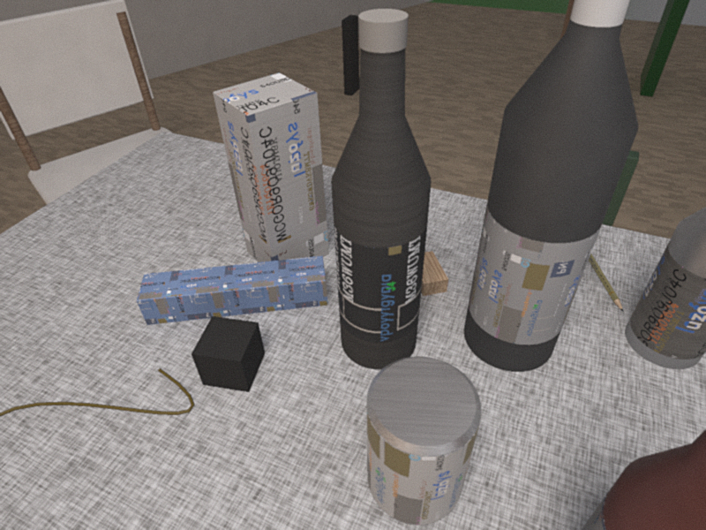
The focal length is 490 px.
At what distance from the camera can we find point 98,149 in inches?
61.28

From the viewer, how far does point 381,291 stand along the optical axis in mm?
401

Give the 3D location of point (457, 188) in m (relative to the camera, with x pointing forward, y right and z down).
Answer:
(2.175, 0.461, -0.336)

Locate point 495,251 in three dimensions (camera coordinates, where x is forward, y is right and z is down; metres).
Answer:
(0.396, 0.114, -0.011)

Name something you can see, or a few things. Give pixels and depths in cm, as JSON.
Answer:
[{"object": "bottle", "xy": [380, 205], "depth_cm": 34.6}, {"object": "block", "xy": [433, 276], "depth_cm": 53.8}, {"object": "box", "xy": [275, 166], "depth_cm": 48.1}]

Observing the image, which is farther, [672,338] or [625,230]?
[625,230]

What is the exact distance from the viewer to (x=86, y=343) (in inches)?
19.83

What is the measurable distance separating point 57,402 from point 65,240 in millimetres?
262

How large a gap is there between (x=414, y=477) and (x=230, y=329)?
0.716 feet

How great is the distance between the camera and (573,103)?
30.7 cm

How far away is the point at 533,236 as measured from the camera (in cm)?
36.3

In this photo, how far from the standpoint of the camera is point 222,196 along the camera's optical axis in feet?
2.301

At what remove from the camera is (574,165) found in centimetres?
31.9

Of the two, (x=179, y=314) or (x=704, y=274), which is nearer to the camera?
(x=704, y=274)

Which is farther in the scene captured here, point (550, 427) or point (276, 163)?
point (276, 163)

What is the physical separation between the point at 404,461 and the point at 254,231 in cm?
32.7

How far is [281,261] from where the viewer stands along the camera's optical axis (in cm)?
53.4

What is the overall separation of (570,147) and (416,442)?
0.207 meters
